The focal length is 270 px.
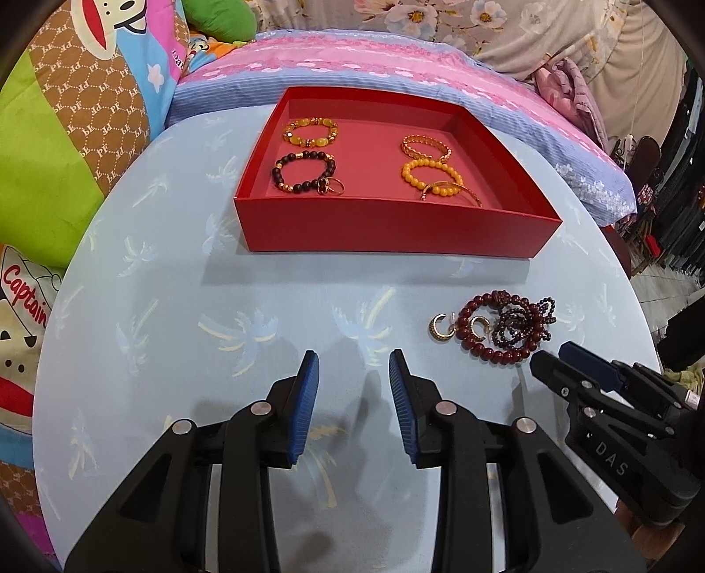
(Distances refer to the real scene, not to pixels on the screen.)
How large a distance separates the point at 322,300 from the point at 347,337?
2.9cm

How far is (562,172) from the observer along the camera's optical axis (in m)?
0.44

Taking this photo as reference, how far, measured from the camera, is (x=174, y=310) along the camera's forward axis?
0.15 m

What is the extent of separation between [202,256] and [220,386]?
0.10m

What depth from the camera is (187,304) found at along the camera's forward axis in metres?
0.16

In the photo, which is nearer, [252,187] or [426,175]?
[252,187]

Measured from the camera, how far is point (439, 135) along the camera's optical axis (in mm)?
319

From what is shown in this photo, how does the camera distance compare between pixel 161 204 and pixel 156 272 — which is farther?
pixel 161 204

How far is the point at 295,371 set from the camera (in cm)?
14.4

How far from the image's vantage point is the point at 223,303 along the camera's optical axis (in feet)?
0.53

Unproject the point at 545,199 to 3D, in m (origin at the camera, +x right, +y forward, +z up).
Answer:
(0.166, 0.181, 0.074)

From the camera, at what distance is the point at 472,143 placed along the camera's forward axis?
11.27 inches

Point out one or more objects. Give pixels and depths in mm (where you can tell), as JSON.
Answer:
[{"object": "red tray", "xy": [388, 229], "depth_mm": 170}, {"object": "dark red bead bracelet", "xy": [494, 348]}]

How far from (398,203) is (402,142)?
177 mm

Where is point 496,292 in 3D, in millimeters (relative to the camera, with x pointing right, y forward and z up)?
(104, 177, -4)

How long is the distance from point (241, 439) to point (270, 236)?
0.13 metres

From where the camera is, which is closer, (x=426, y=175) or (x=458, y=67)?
(x=426, y=175)

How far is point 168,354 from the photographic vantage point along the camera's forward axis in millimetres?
137
